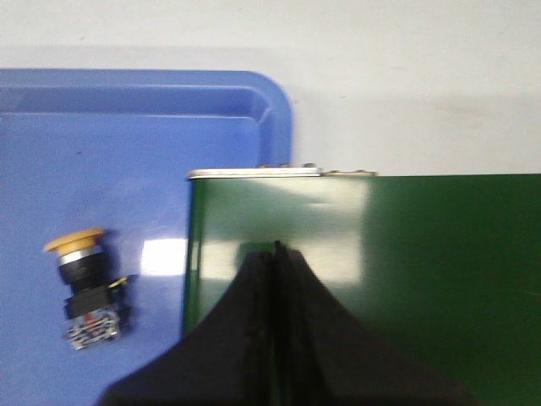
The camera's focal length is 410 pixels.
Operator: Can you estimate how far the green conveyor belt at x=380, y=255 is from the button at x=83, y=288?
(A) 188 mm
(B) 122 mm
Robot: (A) 188 mm
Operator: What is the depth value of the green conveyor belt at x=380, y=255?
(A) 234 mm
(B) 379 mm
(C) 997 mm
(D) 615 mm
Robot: (A) 234 mm
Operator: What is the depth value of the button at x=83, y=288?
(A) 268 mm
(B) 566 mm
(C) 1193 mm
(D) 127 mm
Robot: (A) 268 mm
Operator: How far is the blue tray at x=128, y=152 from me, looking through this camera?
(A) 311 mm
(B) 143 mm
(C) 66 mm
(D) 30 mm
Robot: (A) 311 mm
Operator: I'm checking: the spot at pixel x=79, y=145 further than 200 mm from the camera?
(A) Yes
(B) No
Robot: (A) Yes
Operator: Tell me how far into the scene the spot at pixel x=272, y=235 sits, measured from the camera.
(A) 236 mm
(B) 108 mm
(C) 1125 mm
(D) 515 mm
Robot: (A) 236 mm
